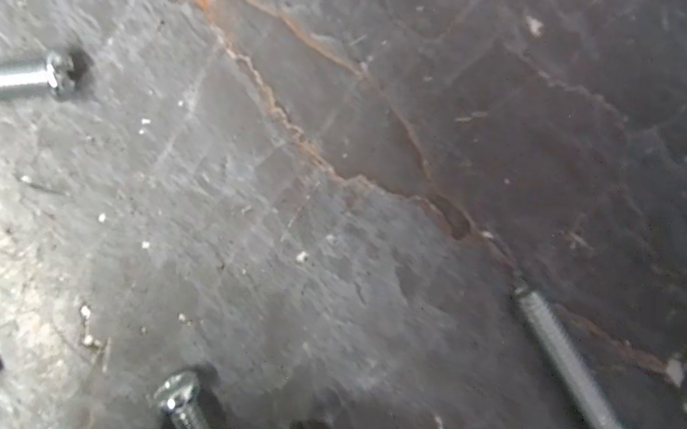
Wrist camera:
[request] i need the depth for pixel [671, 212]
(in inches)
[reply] 4.9
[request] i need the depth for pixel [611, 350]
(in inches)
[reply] 4.9
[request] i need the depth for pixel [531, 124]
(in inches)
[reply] 4.5
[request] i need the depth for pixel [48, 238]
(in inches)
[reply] 3.6
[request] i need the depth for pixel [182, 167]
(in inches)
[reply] 3.9
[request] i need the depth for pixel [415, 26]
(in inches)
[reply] 4.2
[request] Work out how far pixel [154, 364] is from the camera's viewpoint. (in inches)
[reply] 4.0
